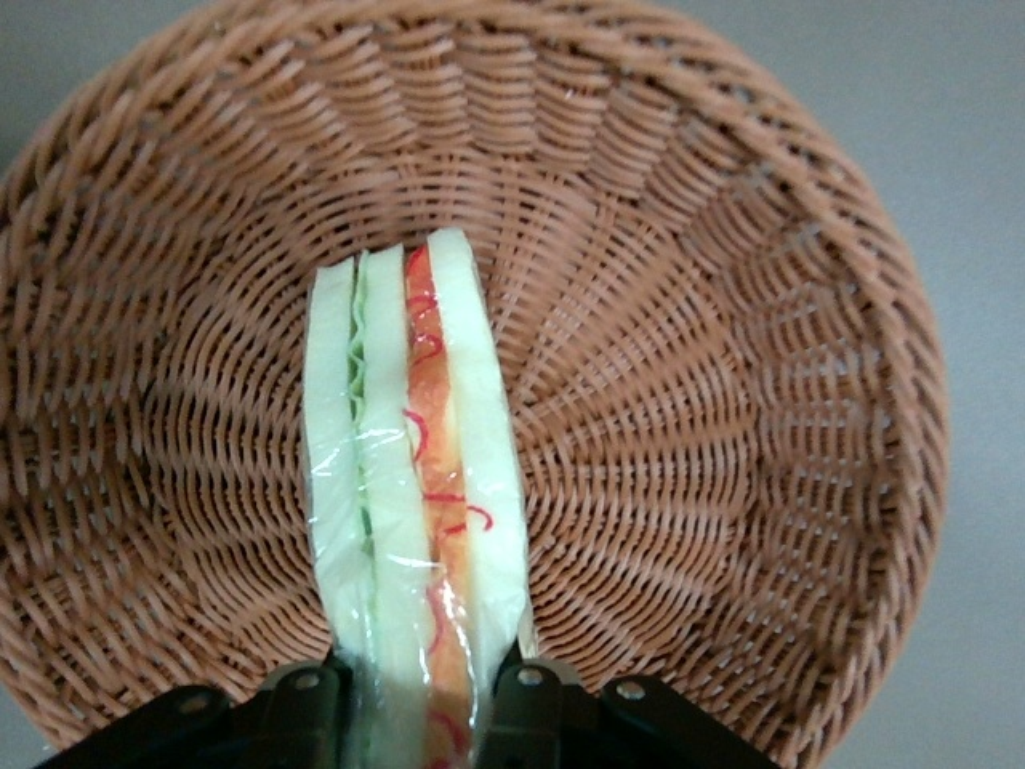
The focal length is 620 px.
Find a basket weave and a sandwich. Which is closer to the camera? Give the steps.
Basket weave: at (721, 401), depth ≈ 21.5 cm
Sandwich: at (417, 483), depth ≈ 14.0 cm
Depths: 14.0 < 21.5
Closer: sandwich
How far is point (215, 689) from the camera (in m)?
0.109
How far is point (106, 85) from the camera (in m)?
0.151
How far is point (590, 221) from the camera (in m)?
0.201
